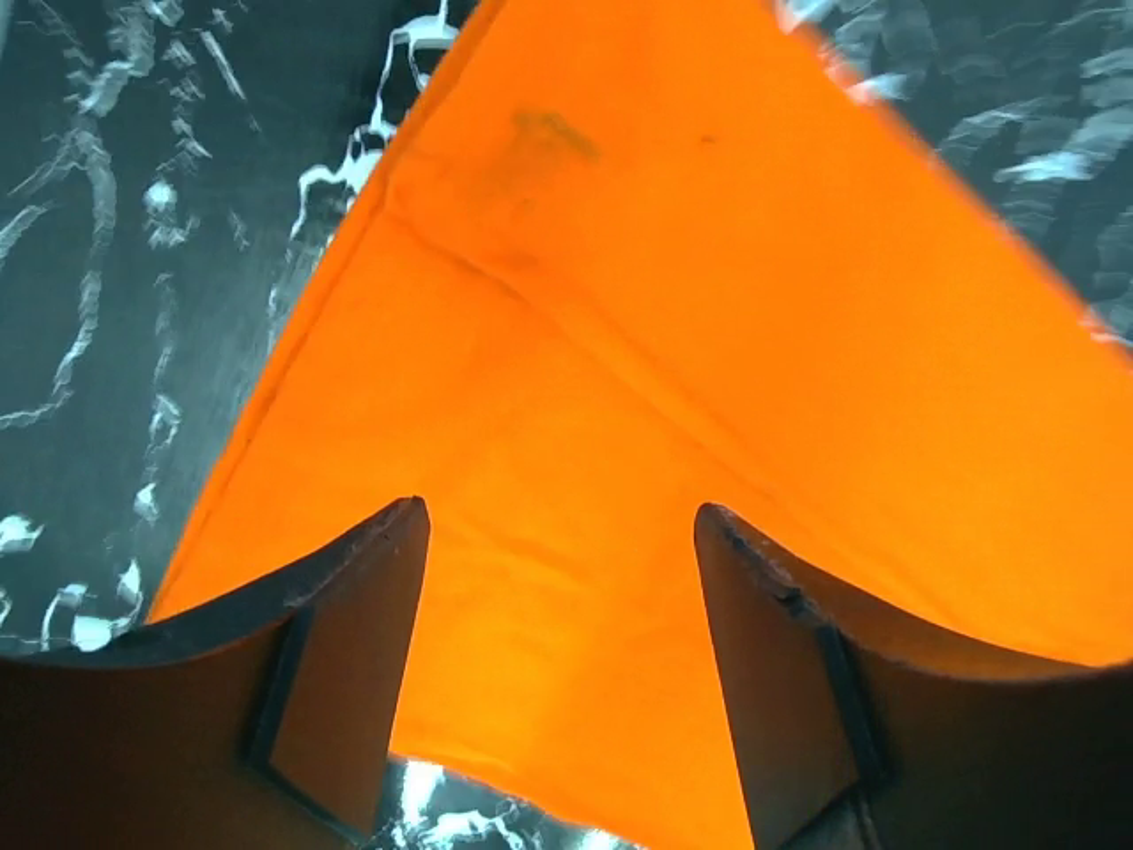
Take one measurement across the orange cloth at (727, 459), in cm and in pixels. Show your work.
True span ≈ 31.2 cm
Opposite edges: (538, 800), (907, 135)
Span in the image = √((907 - 538)² + (800 - 135)²) = 761 px
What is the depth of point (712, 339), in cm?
25.6
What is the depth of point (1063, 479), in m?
0.298
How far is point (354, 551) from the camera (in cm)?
11.0
